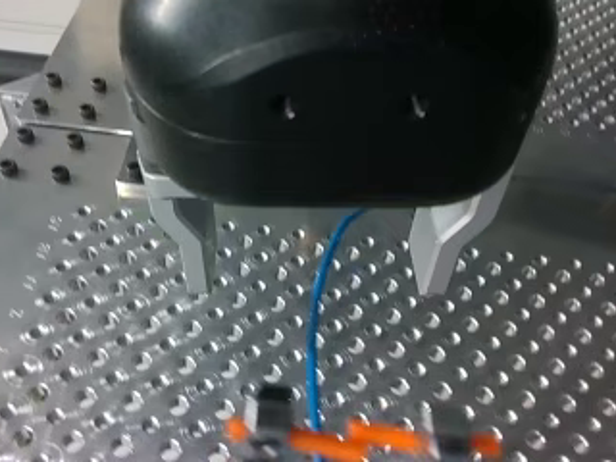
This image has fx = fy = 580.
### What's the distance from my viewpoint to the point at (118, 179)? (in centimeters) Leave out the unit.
33.1

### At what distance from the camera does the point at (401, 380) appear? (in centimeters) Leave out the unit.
27.7

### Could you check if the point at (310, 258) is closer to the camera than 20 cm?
No

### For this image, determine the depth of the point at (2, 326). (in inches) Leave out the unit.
10.4

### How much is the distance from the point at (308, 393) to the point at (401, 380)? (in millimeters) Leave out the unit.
47

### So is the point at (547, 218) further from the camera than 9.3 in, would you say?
Yes

